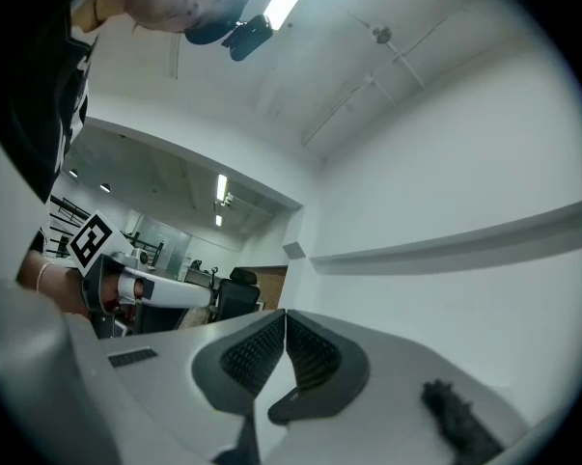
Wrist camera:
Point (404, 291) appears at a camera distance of 2.5 feet.
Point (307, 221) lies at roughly 5.8 feet from the camera.
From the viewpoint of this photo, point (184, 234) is 19.8 feet away.
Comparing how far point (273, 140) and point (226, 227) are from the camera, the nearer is point (273, 140).
